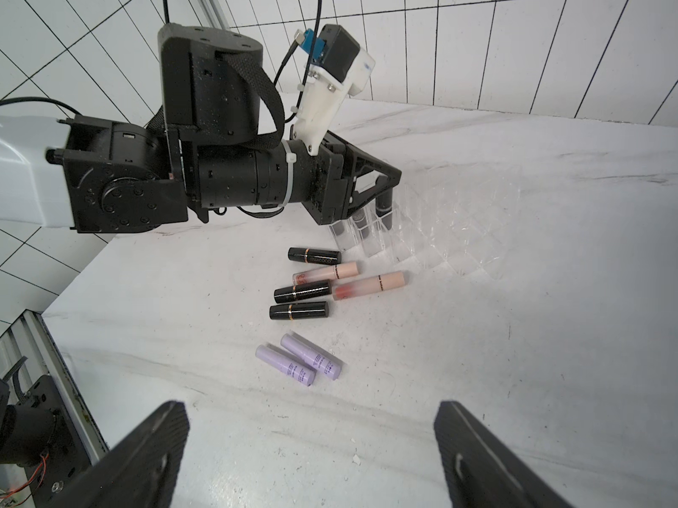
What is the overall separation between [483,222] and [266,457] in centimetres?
37.4

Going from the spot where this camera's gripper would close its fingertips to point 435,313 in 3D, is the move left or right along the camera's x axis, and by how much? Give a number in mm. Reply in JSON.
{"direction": "right", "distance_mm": 120}

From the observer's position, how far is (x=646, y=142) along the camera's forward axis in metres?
0.400

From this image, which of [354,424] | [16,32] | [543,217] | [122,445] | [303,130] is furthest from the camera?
[16,32]

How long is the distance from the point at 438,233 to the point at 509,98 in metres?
0.281

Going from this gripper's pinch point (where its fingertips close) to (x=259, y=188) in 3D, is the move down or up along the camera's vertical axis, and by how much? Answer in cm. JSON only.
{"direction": "up", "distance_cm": 10.1}

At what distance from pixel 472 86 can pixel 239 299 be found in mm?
521

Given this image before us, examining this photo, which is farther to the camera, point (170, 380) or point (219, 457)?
point (170, 380)

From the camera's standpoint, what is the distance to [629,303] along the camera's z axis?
12.19 inches

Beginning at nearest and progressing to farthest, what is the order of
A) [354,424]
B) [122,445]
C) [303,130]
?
[122,445] → [303,130] → [354,424]

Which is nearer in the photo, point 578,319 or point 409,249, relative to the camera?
point 578,319

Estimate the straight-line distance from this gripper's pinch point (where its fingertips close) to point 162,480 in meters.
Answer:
0.046

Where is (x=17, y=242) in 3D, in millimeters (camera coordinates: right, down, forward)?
(-616, -20, 483)

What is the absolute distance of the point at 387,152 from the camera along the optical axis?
1.658 feet

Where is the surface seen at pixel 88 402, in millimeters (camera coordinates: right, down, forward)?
(-376, 208, 390)

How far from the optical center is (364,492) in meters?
0.275

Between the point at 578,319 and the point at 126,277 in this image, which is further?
the point at 126,277

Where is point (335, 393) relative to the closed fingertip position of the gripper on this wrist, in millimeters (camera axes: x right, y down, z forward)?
(3, 98, 231)

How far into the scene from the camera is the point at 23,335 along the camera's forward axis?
489 mm

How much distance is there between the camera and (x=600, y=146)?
41.3 centimetres

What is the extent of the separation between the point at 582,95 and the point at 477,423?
21.24 inches

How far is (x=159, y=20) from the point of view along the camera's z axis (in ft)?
1.889

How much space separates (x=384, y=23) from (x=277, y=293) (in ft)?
1.609

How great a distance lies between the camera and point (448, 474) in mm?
90

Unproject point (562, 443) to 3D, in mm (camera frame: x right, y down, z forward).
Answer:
(191, 152, 266)

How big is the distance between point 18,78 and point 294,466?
0.717 meters

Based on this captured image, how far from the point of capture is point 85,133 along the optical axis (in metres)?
0.175
